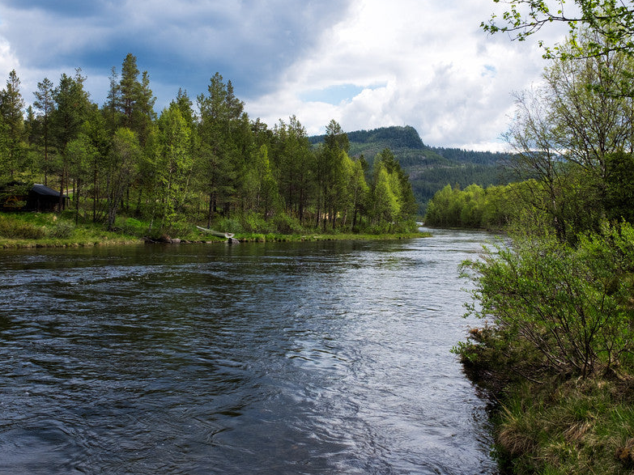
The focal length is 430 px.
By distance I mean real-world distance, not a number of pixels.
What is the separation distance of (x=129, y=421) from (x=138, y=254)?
32.4 m

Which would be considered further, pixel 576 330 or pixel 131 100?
pixel 131 100

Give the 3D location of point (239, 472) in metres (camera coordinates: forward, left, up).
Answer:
(6.59, 1.19, -3.60)

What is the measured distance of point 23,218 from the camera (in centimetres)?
5211

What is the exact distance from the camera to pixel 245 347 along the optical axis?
42.2 feet

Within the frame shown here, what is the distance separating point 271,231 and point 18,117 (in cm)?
4922

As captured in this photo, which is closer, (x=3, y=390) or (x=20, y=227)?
(x=3, y=390)

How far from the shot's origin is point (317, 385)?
1024cm

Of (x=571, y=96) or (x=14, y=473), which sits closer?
(x=14, y=473)

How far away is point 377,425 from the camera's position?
8.32 meters

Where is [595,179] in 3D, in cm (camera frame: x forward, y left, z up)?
(1795, -1156, 242)

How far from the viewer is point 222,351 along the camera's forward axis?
12350 mm

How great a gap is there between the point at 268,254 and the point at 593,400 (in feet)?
122

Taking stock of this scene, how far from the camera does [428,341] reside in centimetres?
1398

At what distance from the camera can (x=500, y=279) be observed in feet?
27.5

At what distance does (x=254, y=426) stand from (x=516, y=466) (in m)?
4.48

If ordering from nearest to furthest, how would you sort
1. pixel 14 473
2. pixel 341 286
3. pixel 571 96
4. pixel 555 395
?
pixel 14 473 → pixel 555 395 → pixel 571 96 → pixel 341 286

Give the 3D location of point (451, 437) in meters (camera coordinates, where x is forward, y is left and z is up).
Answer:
(7.89, -2.44, -3.64)

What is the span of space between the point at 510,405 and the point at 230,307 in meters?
12.1

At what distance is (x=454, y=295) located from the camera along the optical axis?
872 inches

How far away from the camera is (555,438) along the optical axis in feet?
21.5

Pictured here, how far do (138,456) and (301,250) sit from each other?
4279 centimetres

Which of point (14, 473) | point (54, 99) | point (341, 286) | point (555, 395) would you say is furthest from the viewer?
point (54, 99)
